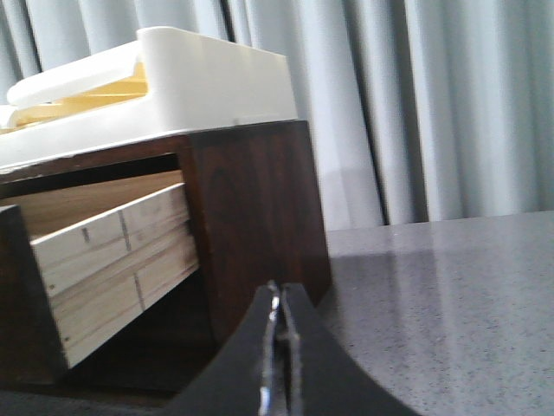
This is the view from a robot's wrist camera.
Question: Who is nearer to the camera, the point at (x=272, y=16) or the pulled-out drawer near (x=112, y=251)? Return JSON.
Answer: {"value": "pulled-out drawer near (x=112, y=251)"}

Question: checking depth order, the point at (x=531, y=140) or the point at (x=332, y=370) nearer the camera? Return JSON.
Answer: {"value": "point at (x=332, y=370)"}

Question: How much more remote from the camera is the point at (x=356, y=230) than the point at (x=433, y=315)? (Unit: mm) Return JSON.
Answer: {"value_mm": 365}

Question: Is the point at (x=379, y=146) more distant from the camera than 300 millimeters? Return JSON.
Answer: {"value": true}

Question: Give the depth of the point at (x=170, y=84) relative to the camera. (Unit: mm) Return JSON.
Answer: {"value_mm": 293}

